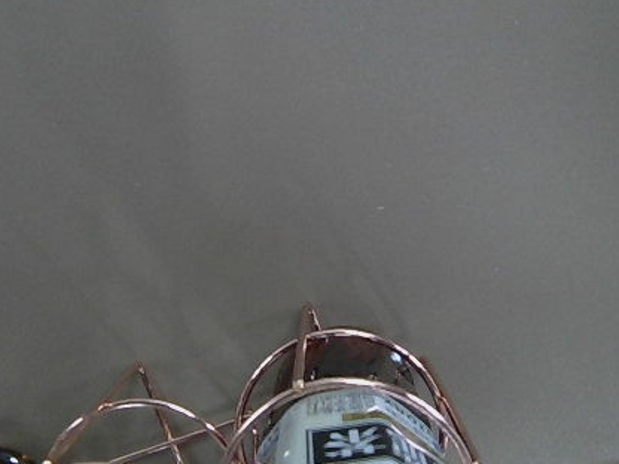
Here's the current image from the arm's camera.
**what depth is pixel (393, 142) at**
~32.5 centimeters.

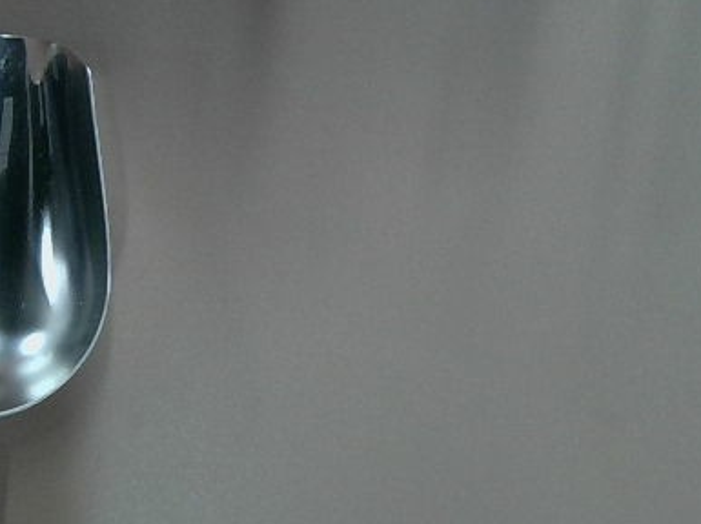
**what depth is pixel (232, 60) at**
~34.0 centimeters.

